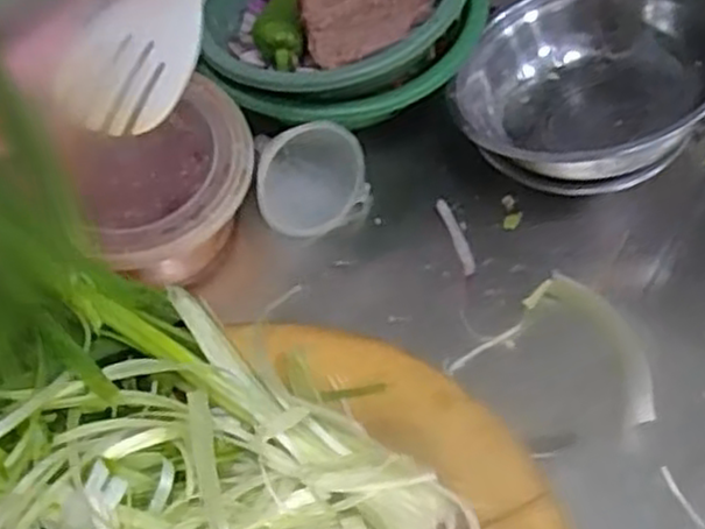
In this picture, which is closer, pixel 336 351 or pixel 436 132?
pixel 336 351

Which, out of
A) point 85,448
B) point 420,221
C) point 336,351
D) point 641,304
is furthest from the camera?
point 420,221

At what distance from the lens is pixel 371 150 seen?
0.700 metres

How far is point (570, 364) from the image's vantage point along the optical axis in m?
0.577

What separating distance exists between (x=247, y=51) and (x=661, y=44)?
11.98 inches

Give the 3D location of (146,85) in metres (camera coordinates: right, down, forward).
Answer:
(-0.142, -0.121, 0.624)

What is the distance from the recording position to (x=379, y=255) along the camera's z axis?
67.0cm

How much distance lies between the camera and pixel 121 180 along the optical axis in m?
0.622

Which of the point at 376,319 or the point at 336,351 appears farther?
the point at 376,319

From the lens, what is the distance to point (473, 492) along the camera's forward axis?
47.6 cm

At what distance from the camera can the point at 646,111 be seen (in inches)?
25.42

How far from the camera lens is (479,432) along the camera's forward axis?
496mm

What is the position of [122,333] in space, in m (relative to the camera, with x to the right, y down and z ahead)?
(-0.129, 0.040, 0.490)

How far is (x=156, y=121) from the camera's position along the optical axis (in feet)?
2.005

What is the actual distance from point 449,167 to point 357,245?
0.310 ft

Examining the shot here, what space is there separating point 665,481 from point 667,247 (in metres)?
0.184

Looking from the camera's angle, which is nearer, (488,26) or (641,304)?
(641,304)

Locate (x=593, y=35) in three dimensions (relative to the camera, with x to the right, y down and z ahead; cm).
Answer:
(18.7, -17.4, 68.4)

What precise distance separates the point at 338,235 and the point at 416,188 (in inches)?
2.85

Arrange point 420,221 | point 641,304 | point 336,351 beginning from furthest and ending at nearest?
point 420,221
point 641,304
point 336,351

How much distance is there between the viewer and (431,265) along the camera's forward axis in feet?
2.109

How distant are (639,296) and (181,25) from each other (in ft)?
1.223

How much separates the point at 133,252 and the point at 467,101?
0.282m
